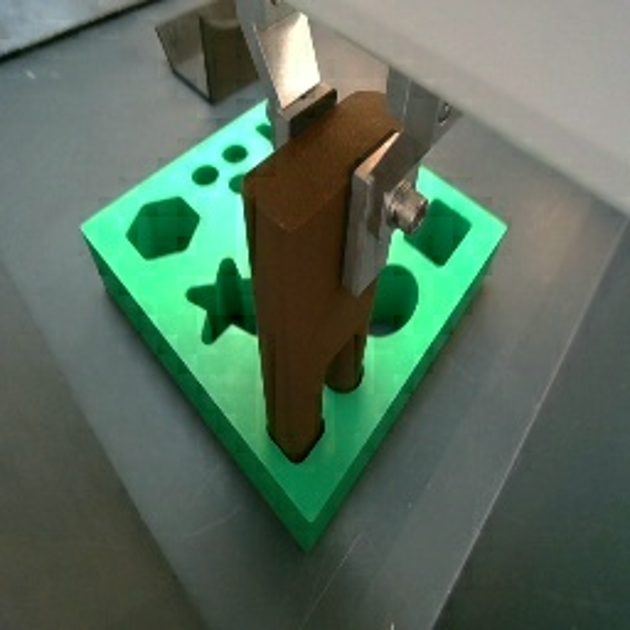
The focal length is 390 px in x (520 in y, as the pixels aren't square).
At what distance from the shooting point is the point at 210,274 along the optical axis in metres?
0.265

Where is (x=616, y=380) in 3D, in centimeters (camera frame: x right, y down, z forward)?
(18.6, 2.8, 23.0)

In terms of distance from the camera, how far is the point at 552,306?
33.0 centimetres

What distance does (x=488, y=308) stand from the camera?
325 millimetres

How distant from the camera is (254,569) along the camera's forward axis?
225mm

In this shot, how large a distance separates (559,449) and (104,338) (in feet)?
1.045

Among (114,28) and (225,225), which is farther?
(114,28)

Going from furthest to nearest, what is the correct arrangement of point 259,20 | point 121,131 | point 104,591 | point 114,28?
point 114,28 > point 121,131 > point 104,591 > point 259,20

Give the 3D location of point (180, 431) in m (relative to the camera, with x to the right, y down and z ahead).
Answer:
(-0.086, 0.059, 0.263)

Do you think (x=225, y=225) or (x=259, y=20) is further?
(x=225, y=225)

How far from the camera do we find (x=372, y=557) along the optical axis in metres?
0.231

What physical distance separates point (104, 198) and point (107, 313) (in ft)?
0.371

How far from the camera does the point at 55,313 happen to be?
0.305m

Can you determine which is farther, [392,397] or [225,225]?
[225,225]

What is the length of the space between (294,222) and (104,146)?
0.387m

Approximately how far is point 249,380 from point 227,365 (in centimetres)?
1.6

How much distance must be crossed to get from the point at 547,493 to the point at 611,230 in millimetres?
277

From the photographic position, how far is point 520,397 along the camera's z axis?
0.940ft

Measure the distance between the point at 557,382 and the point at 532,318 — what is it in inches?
1.93

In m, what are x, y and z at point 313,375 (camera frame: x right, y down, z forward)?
(0.003, 0.019, 0.166)

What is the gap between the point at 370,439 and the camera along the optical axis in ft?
0.726

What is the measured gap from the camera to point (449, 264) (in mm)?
279

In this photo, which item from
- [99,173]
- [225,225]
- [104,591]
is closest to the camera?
[104,591]
